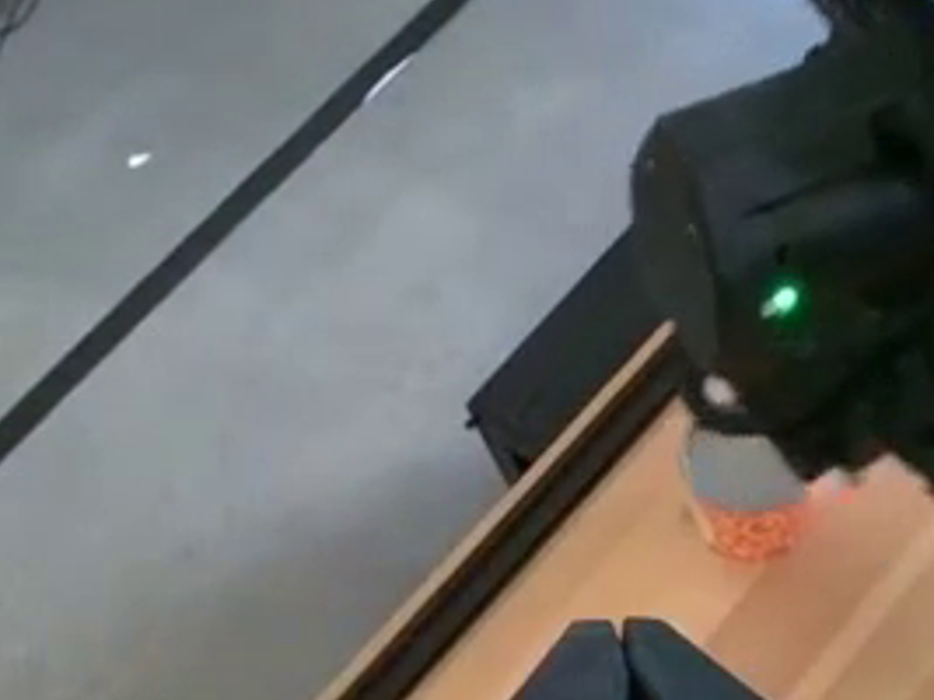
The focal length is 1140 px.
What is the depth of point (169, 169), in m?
2.185
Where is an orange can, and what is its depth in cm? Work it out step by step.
Position in the image: (750, 495)
Edge pixels: (690, 495), (806, 495)
Size in pixels = 806 − 690 = 116 px
True size ≈ 5.3 cm
Depth = focal length × true size / size in pixels = 1140 × 5.3 / 116 = 52.1 cm
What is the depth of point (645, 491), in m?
0.605
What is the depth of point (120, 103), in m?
2.323
